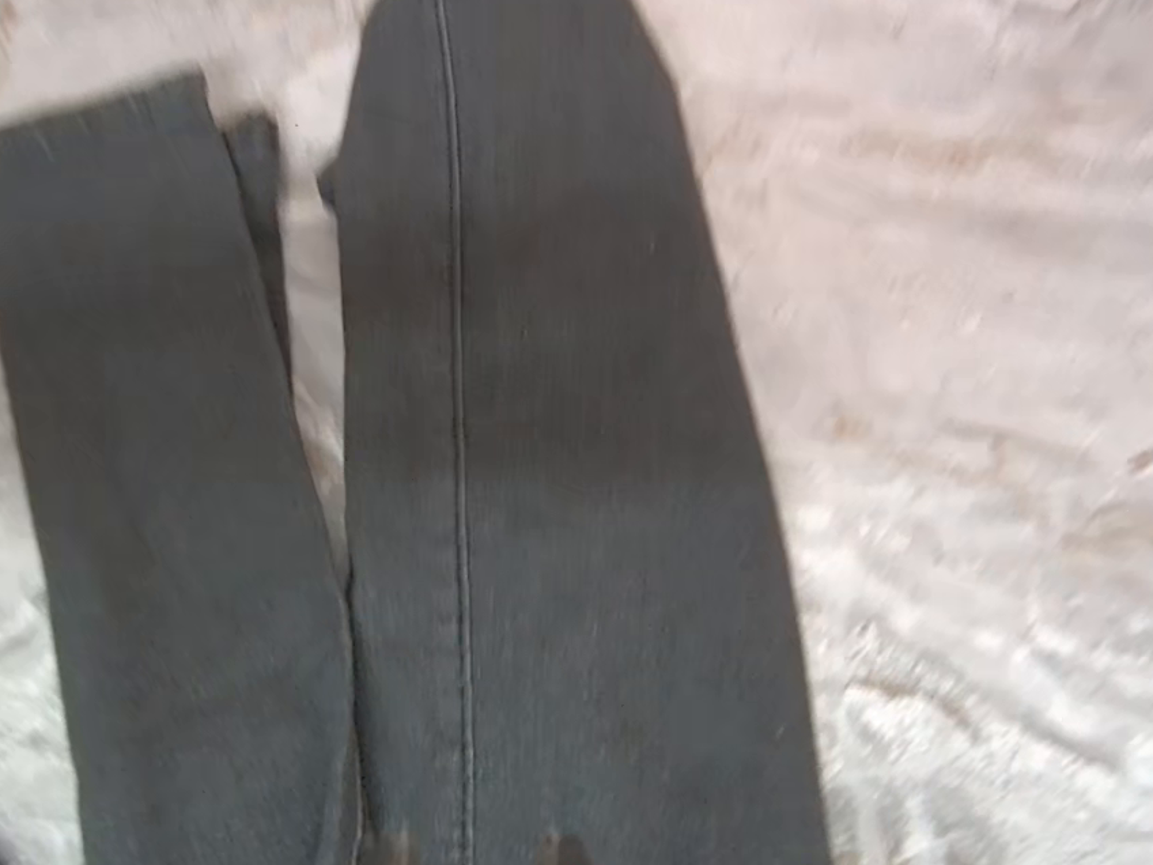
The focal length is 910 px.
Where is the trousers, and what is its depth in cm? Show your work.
Location: (544, 671)
Endpoints: (58, 662), (782, 544)
Size in the image = √((782 - 58)² + (662 - 544)²) = 734 px
True size ≈ 23.4 cm
Distance = focal length · true size / size in the image = 910 · 23.4 / 734 = 29.0 cm
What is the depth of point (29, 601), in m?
0.309
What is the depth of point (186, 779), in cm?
27.8
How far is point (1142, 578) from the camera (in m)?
0.292
